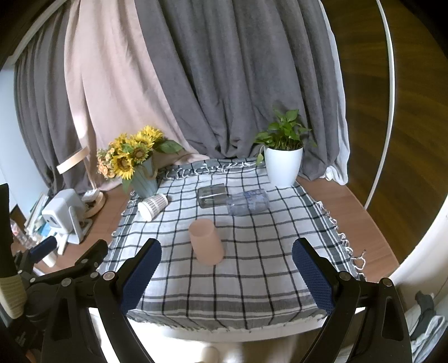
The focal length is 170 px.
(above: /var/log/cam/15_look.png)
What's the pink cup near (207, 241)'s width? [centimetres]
6.5
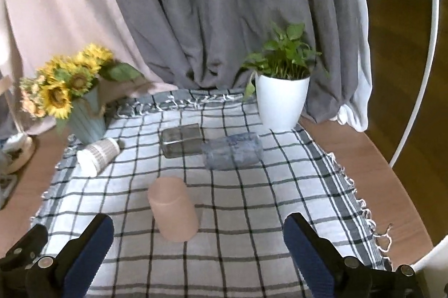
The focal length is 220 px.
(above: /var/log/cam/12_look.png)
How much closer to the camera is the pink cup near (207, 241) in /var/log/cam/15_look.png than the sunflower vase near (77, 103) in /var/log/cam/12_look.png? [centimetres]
15.9
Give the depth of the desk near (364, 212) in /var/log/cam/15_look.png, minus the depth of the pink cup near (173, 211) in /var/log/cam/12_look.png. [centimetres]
13.5
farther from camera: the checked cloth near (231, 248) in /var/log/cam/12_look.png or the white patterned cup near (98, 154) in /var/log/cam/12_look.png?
white patterned cup
